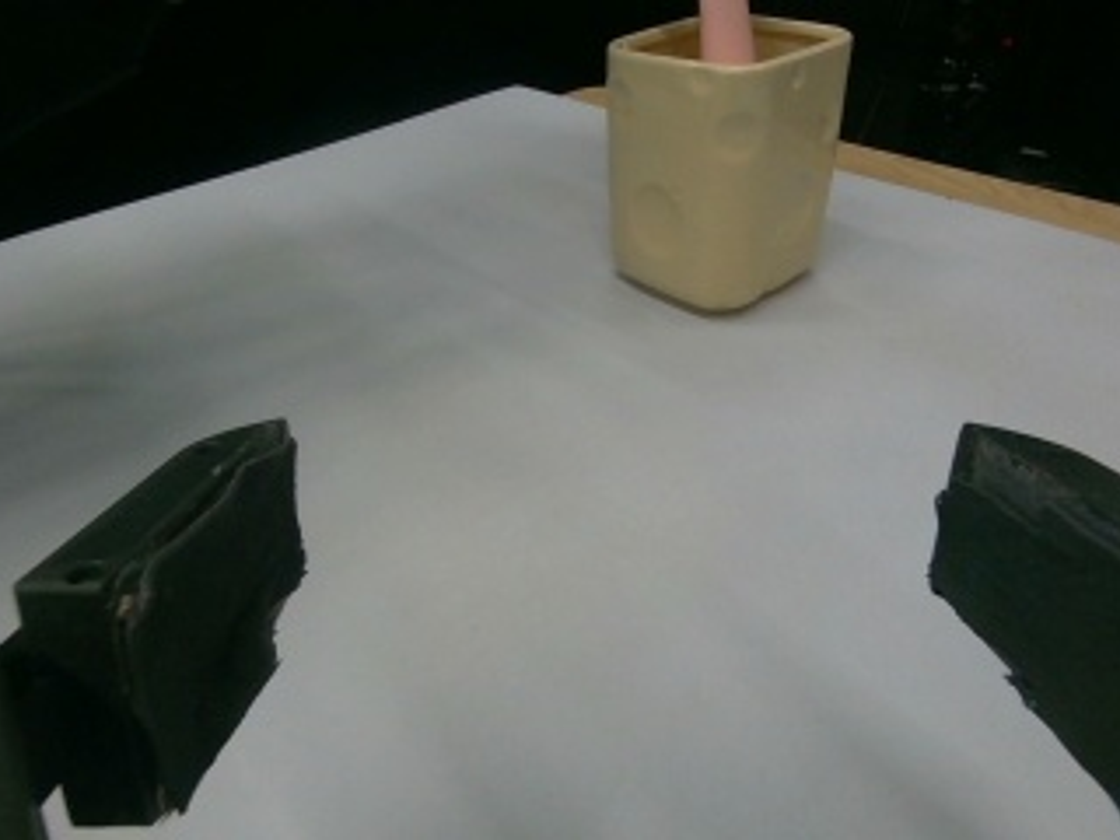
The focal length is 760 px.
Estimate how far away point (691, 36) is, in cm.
34.3
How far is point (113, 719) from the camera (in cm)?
6.6
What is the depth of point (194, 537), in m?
0.073
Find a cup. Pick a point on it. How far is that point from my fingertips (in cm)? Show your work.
Where the fingertips would meet: at (597, 463), depth ≈ 11.2 cm
Cup: at (726, 159), depth ≈ 29.8 cm
Ahead = object depth - fingertip depth = 29.8 - 11.2 = 18.6 cm
Right of the fingertips ≈ 6.5 cm
Down from the fingertips ≈ -10.9 cm
Total distance = √(ahead² + right² + down²) = √(18.6² + 6.5² + (-10.9)²) = 22.5 cm
